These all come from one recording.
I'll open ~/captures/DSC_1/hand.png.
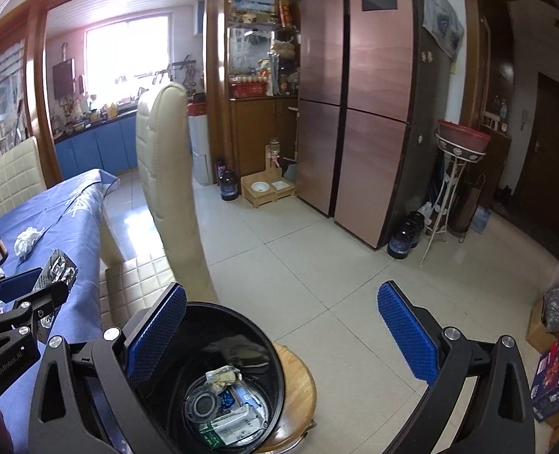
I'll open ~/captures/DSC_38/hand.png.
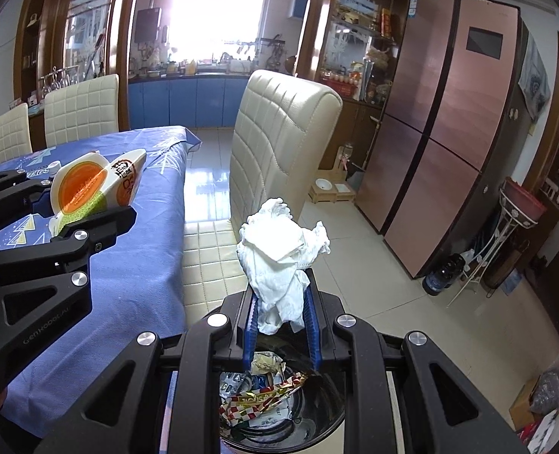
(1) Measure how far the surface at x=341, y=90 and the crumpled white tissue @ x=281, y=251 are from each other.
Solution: 5.9 ft
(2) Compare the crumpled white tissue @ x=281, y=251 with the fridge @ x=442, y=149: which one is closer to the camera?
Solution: the crumpled white tissue
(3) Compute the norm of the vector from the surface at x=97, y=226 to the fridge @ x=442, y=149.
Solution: 4.5 ft
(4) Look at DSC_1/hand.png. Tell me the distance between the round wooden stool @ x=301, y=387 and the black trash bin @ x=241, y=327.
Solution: 0.9 ft
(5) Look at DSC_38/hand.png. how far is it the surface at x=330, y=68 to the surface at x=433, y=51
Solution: 3.4 ft
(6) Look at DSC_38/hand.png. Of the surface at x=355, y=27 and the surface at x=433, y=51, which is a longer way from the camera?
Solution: the surface at x=355, y=27
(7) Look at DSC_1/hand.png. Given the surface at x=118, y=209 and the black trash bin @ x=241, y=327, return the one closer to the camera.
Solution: the black trash bin @ x=241, y=327
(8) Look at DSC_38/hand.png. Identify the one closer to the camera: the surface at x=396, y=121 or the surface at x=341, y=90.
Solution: the surface at x=396, y=121
